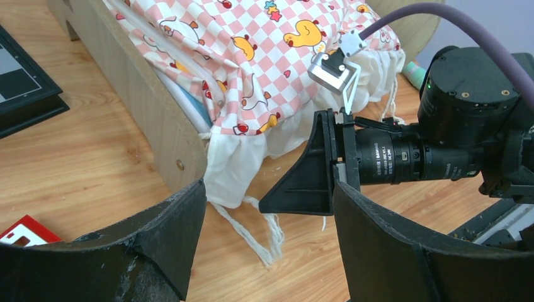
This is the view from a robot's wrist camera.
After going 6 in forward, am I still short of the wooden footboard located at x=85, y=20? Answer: Yes.
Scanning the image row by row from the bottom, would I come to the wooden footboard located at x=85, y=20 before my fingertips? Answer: No.
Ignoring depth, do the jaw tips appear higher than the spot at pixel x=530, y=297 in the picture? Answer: Yes.
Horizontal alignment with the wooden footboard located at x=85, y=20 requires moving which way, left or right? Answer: left
